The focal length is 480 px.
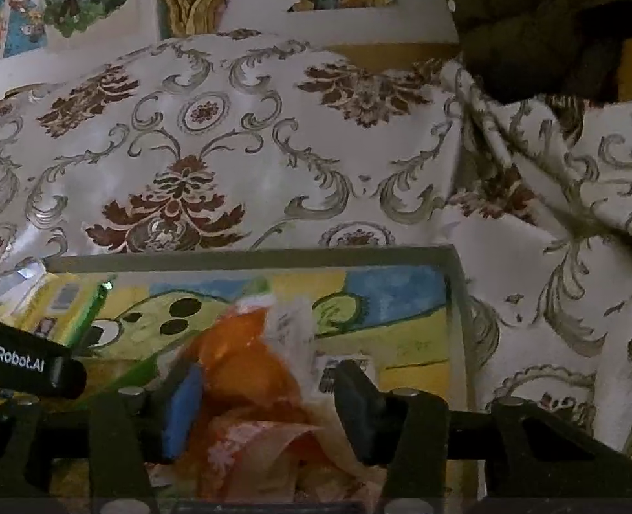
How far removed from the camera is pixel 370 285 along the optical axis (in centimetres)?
31.5

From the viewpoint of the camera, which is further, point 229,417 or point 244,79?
point 244,79

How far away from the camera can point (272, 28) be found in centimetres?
96.5

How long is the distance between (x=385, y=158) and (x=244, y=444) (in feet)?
1.36

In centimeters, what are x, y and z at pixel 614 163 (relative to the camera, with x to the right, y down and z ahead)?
(24.1, -7.3, 33.0)

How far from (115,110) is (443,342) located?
0.52m

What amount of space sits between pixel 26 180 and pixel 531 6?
699 millimetres

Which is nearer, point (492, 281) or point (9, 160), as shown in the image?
point (492, 281)

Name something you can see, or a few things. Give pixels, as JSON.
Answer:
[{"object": "tray", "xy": [460, 314]}, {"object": "yellow bar", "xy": [55, 305]}]

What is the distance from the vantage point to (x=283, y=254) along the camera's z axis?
34.0 cm

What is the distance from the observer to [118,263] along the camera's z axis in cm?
37.4

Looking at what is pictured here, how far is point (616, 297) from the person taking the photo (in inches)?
9.78

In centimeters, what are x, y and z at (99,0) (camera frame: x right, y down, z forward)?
(-49.4, -60.5, 93.6)

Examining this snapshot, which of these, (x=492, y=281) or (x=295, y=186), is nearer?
(x=492, y=281)

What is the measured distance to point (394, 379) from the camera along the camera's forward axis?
239mm

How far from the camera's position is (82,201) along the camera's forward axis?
47.9 cm

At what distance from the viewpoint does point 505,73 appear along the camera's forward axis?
0.62m

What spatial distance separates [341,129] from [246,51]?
23.5cm
